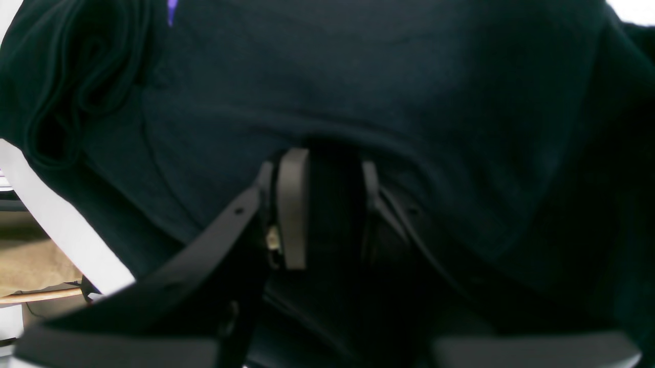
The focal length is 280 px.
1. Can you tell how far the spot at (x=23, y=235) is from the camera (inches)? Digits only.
29.7
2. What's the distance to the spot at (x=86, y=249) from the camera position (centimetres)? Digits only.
23.8
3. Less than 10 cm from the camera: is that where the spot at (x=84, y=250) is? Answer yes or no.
No
